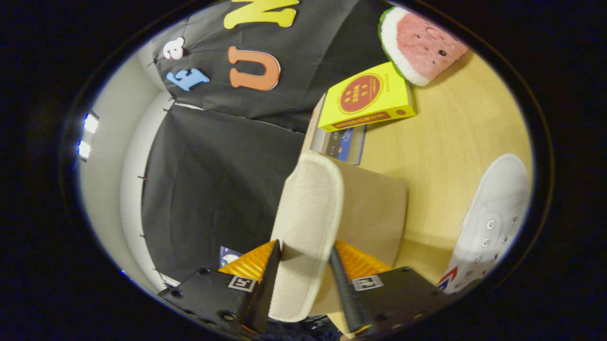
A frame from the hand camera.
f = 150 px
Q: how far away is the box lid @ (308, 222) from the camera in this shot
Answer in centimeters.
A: roughly 12.6 centimeters
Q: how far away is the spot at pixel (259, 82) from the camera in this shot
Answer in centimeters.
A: roughly 62.1 centimeters
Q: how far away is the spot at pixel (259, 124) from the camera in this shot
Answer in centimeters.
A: roughly 94.3 centimeters
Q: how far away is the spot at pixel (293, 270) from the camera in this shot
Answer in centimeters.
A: roughly 11.5 centimeters
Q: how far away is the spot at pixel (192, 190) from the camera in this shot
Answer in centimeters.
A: roughly 88.4 centimeters
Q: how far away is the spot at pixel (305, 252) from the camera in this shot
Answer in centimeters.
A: roughly 11.7 centimeters
